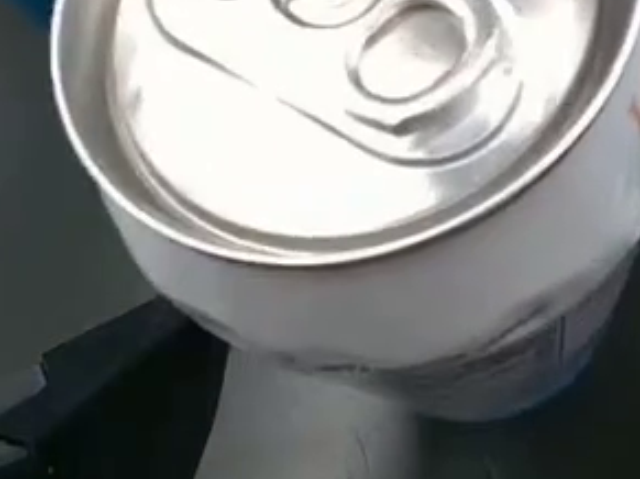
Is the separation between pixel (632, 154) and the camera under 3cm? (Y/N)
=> N
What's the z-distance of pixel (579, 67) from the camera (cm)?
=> 5.8cm
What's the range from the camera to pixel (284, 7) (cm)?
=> 6.5cm
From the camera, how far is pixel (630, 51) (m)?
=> 0.058m
